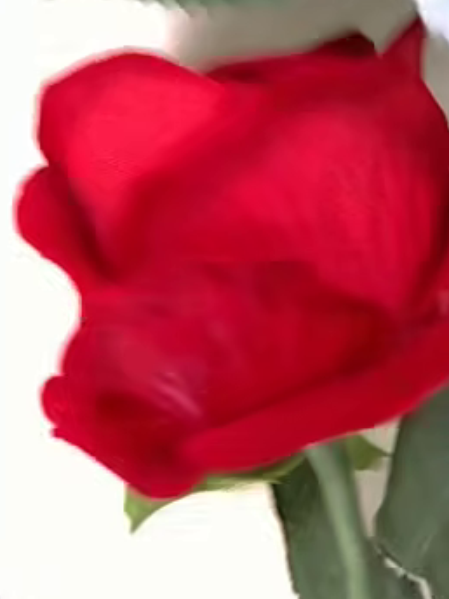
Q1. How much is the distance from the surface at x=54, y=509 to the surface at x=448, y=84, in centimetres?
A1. 12.8

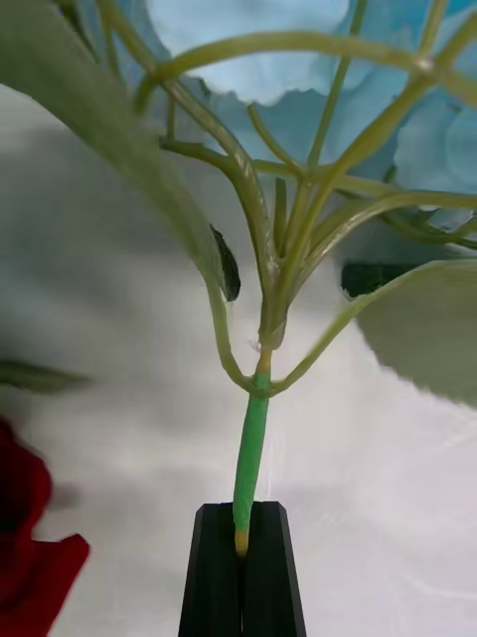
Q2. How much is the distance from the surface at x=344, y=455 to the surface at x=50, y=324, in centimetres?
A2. 10.7

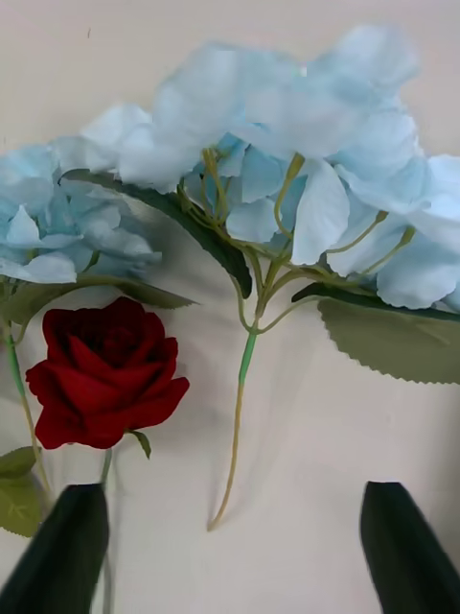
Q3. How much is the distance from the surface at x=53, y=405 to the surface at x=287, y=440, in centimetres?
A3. 14.2

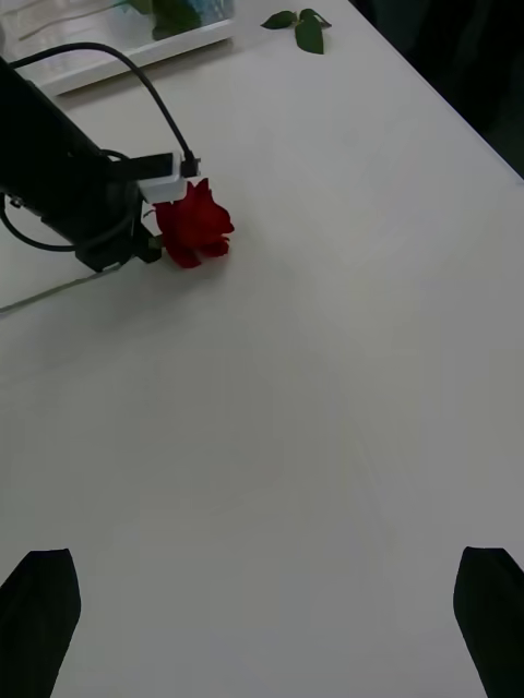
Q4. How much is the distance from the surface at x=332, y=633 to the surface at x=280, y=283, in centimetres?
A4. 33.5

